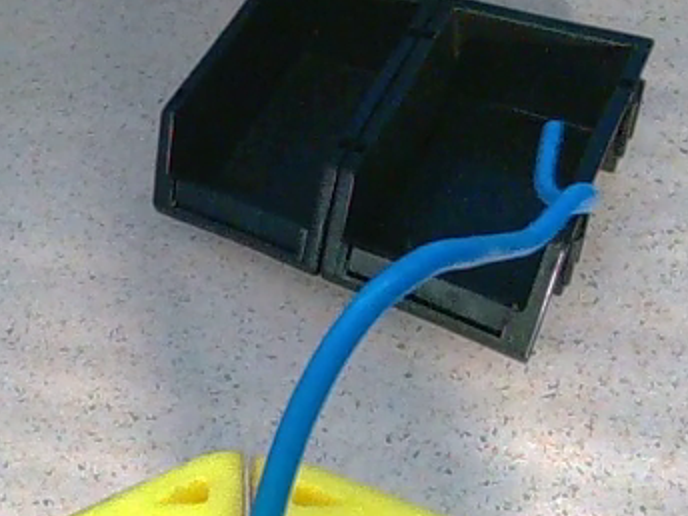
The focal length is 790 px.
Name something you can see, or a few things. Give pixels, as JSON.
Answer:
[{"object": "blue cable", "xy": [293, 417]}, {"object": "black bin", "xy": [241, 191]}]

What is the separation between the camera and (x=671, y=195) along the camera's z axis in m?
0.48

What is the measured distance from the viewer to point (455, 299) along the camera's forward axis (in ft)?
1.38

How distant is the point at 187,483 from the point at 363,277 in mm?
357

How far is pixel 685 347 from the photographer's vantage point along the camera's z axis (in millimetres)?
432

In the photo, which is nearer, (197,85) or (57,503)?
(57,503)

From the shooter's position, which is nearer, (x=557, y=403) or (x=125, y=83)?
(x=557, y=403)

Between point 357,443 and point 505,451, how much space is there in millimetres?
75

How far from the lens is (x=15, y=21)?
647 mm

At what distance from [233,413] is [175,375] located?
0.146 ft

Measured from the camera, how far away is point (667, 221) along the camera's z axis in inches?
18.47

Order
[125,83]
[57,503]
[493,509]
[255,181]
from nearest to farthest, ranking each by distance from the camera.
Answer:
[493,509]
[57,503]
[255,181]
[125,83]

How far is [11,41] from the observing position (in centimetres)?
63.5

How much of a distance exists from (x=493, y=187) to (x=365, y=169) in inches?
4.00

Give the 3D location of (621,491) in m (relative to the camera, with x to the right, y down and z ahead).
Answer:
(0.131, 0.111, 0.402)

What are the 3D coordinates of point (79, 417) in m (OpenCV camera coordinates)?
(-0.157, 0.095, 0.455)

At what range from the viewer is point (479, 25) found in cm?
47.0

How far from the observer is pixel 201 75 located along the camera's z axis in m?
0.47
